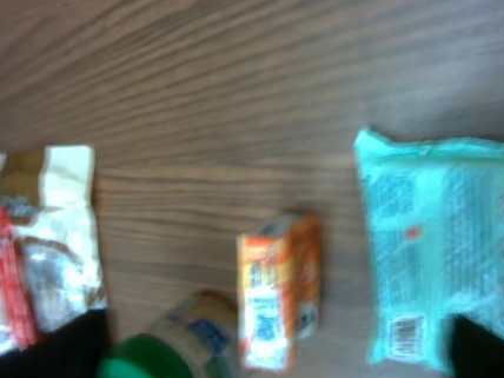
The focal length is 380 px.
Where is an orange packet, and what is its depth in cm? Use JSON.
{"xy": [278, 250], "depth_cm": 18.2}
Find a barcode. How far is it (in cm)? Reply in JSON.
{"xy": [406, 326], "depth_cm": 19.1}
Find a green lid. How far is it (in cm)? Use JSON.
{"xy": [145, 375], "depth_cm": 19.3}
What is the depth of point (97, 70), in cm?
27.6
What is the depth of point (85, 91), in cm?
28.6
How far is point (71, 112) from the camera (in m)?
0.296
